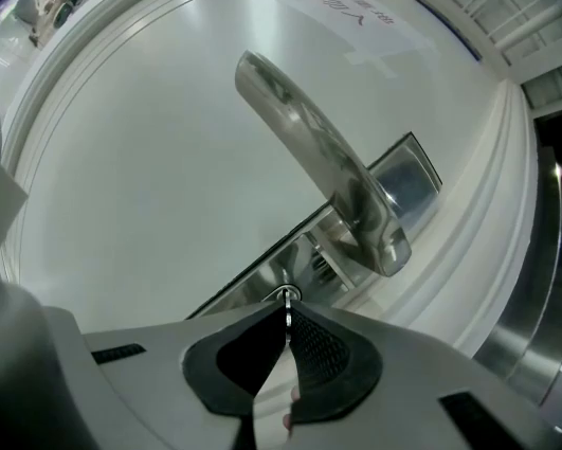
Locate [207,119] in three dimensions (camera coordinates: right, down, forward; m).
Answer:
(-0.068, -0.097, 0.124)

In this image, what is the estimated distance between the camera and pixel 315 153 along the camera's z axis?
0.204 feet

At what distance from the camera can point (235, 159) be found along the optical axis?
126mm

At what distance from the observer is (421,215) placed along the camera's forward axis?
4.93 inches

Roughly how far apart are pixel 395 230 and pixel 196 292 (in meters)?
0.155

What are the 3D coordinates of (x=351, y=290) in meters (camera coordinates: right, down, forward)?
(0.063, 0.059, 0.128)

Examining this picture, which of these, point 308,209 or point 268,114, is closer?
point 268,114

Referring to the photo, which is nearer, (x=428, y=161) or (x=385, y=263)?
(x=385, y=263)

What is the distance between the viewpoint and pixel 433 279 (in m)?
0.098

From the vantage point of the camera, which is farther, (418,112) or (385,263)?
(418,112)

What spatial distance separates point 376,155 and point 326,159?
10.2 centimetres

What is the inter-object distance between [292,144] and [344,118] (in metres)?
0.100

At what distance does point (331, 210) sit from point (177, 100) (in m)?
0.186

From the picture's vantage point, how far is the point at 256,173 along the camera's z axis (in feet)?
0.416

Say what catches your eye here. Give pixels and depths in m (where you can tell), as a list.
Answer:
- steel lock plate (404, 178): 0.119 m
- lever door handle (318, 155): 0.062 m
- small metal key (287, 295)
- white door (158, 164): 0.125 m

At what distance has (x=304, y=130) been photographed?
0.197 feet

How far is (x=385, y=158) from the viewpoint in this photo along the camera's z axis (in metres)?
0.121

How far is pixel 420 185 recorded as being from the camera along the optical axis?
0.120m
